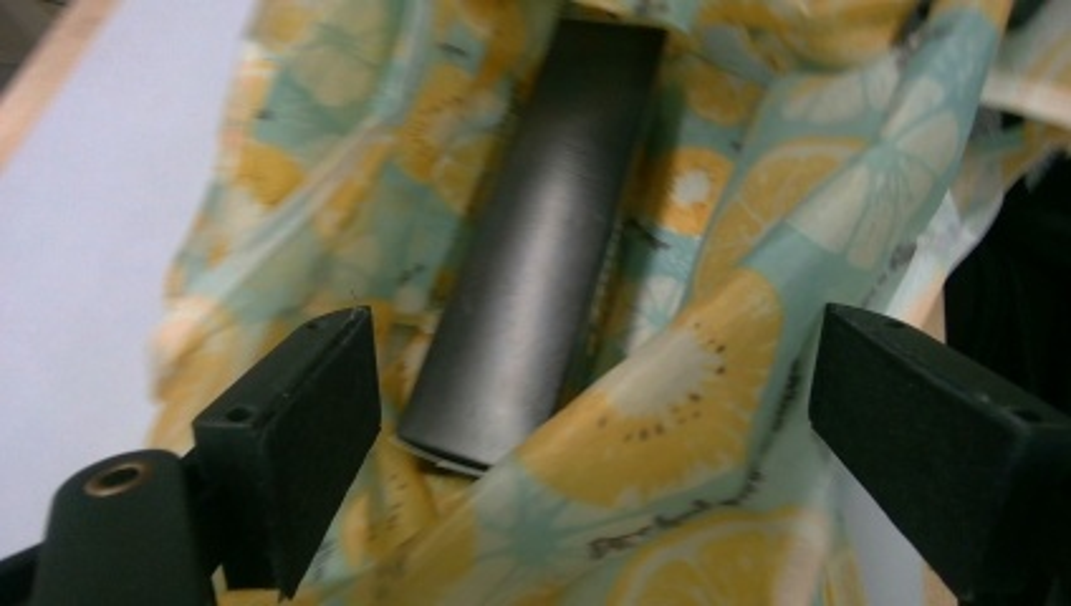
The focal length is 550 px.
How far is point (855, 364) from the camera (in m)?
0.08
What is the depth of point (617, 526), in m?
0.10
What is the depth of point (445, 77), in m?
0.20
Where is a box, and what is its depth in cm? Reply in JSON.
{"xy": [531, 253], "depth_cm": 19.2}
